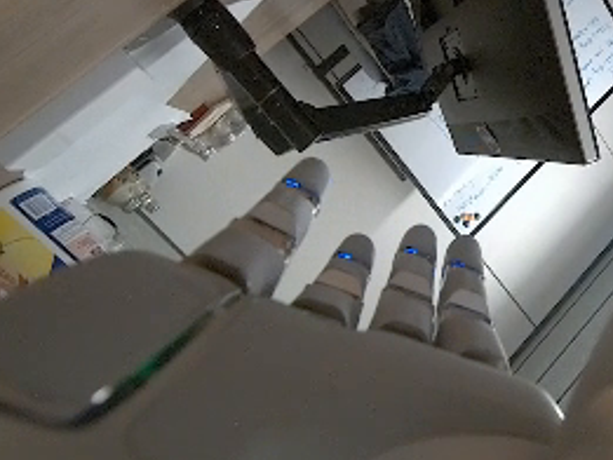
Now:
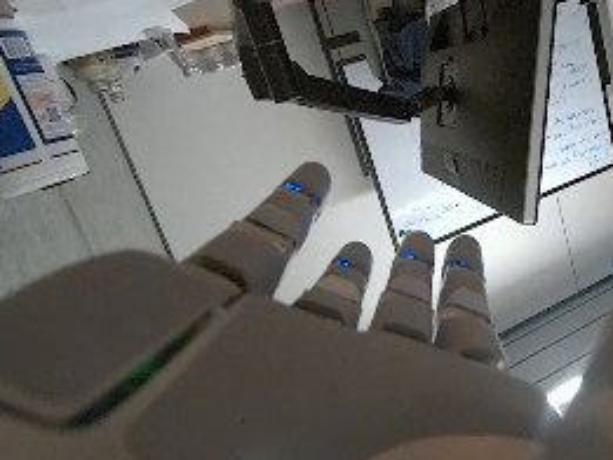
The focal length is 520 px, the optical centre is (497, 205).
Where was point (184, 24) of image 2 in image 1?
[183, 112]
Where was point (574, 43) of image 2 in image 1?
out of view
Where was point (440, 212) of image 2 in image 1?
[485, 184]
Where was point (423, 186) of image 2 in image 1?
[458, 167]
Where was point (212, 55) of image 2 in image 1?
[220, 129]
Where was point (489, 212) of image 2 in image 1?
[532, 165]
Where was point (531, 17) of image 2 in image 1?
out of view
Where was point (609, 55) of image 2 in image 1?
out of view
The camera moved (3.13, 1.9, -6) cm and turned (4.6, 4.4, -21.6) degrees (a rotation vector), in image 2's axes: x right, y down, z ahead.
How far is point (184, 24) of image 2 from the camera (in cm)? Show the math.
Same point in image 1: (183, 112)
Lens distortion: small, but non-square pixels can throw off triangulation
Estimated depth ≈ 110.2 cm
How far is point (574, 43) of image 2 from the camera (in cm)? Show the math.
Same point in image 1: out of view, so can't triangulate
Estimated depth ≈ 237.2 cm
